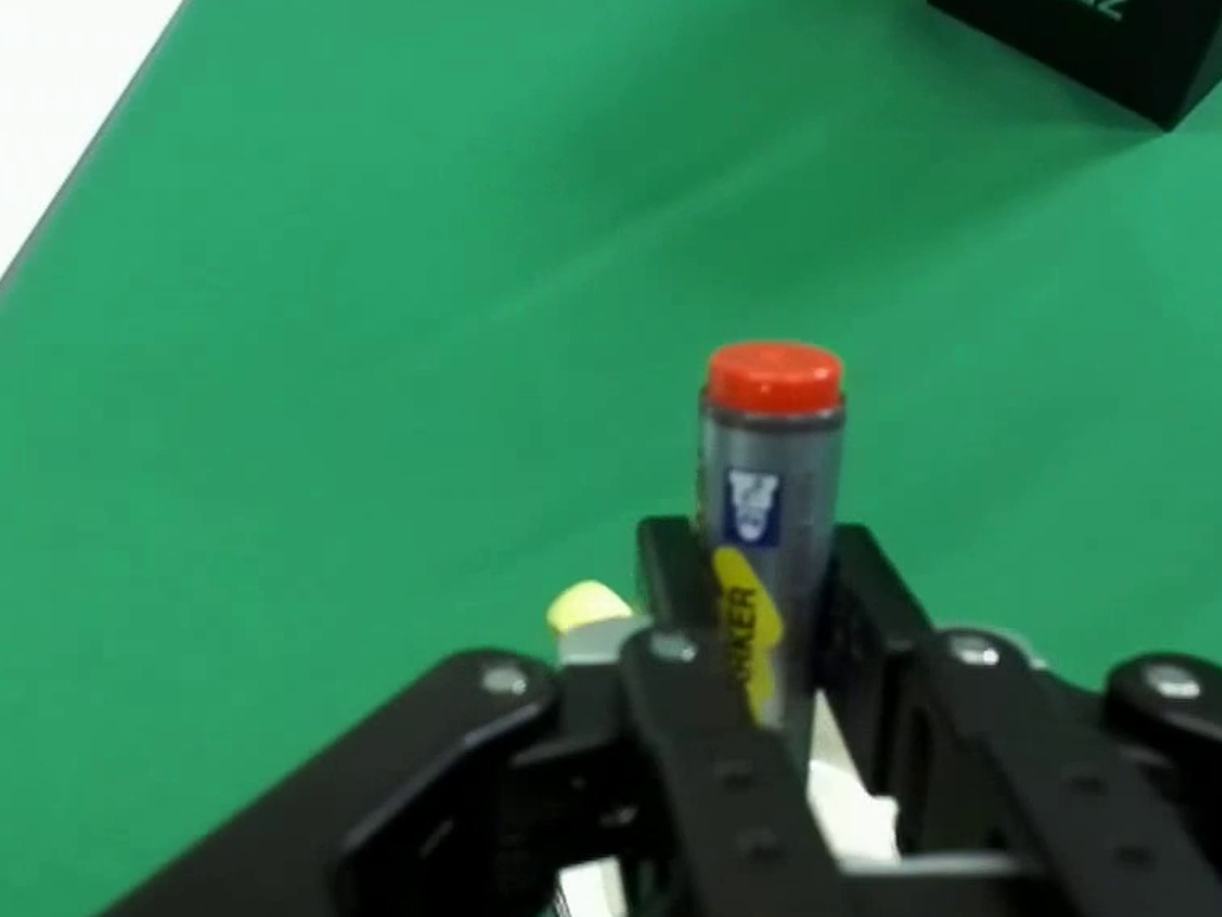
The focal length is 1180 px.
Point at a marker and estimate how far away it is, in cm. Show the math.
Pixel: (775, 381)
Opposite edges: (710, 550), (829, 553)
Apparent size = sqrt((829 - 710)^2 + (553 - 550)^2) = 119 px
Actual size ≈ 1.6 cm
Distance = focal length * actual size / apparent size = 1180 * 1.6 / 119 = 15.9 cm
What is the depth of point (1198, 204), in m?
0.380
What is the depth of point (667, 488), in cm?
36.8
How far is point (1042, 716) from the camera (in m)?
0.112
